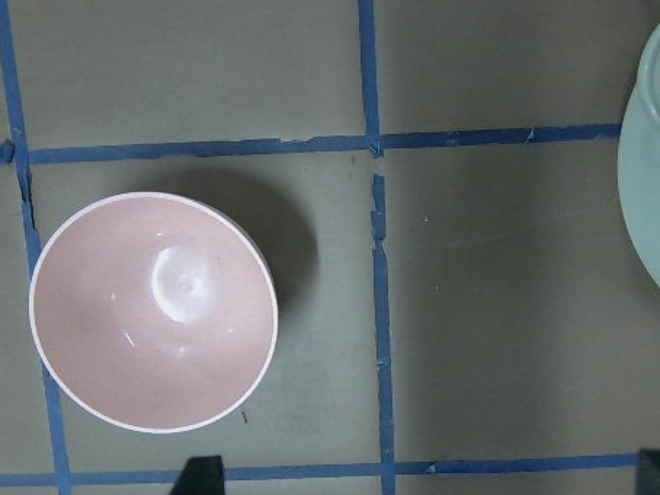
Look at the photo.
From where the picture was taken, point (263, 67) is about 44 cm away.
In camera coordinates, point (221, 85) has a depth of 45 cm.
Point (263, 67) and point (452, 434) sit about 29 cm from each other.
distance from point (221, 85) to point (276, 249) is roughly 12 cm
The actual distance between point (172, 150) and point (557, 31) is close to 27 cm.
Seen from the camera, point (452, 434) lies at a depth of 48 cm.
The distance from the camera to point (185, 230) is 45 cm.
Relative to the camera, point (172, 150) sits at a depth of 46 cm.
